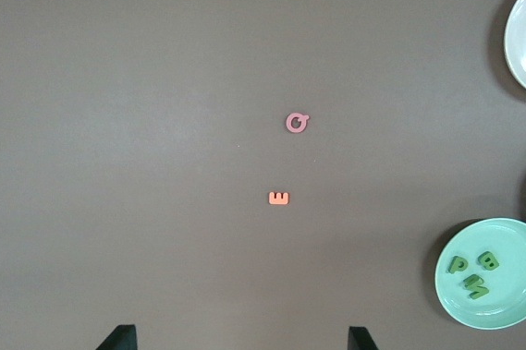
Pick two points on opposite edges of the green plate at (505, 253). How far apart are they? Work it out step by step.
Real size ~ 19.5 cm
Opposite edges: (495, 219), (495, 329)
Size in the image = 329 - 219 = 110 px
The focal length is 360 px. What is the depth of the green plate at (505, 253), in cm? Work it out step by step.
Depth = focal length * real size / size in the image = 360 * 19.5 / 110 = 63.8 cm
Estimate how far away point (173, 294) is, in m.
0.66
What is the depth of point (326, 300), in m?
0.65
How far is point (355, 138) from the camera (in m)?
0.60
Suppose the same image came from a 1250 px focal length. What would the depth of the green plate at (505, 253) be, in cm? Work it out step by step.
Depth = focal length * real size / size in the image = 1250 * 19.5 / 110 = 221.6 cm
